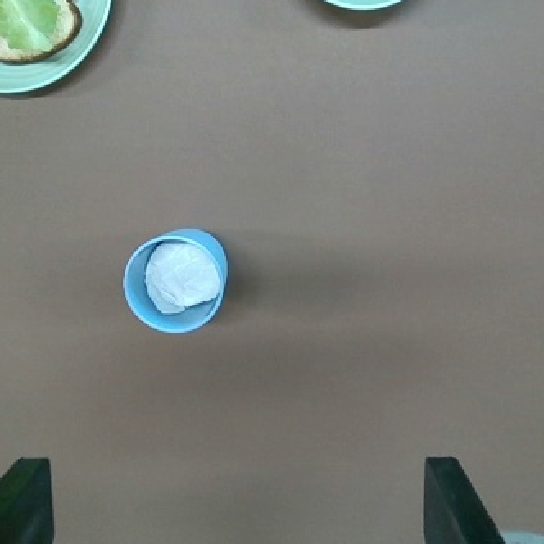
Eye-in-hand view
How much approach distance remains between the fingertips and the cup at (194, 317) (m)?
roughly 0.368m
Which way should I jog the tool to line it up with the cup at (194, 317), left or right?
left
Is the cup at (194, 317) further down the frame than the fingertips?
no
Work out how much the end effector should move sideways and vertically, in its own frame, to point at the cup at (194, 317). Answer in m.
0.063m left and 0.041m down
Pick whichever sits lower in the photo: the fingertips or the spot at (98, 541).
the spot at (98, 541)
